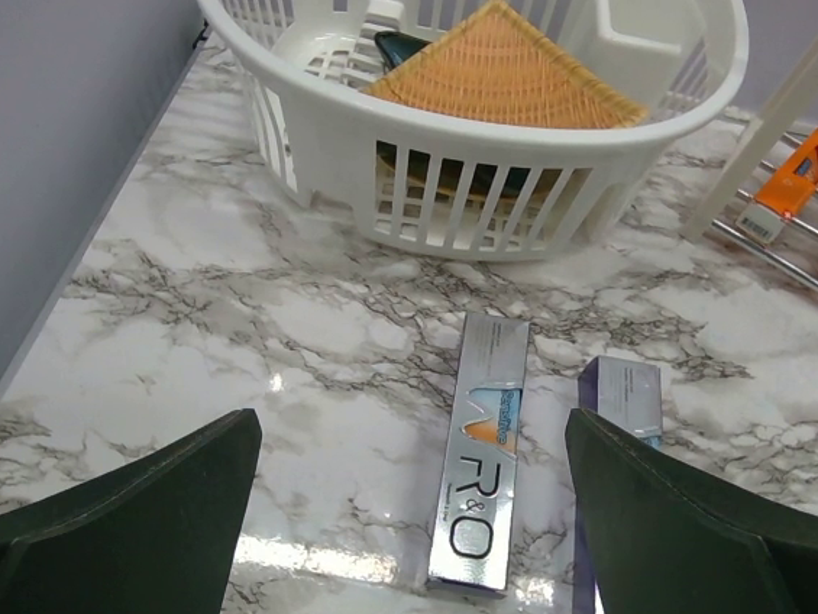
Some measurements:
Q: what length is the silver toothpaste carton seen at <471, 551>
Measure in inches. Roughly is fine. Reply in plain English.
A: Taking its longest dimension, the silver toothpaste carton seen at <471, 551> measures about 7in.
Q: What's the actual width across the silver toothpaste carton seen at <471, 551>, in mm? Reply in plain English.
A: Measured across, the silver toothpaste carton seen at <471, 551> comes to 46mm.
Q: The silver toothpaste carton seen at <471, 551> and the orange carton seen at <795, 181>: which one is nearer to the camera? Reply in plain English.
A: Of the silver toothpaste carton seen at <471, 551> and the orange carton seen at <795, 181>, the camera is closer to the silver toothpaste carton.
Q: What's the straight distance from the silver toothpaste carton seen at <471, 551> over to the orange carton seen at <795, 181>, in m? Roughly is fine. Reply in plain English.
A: The straight-line distance between the silver toothpaste carton seen at <471, 551> and the orange carton seen at <795, 181> is 0.43m.
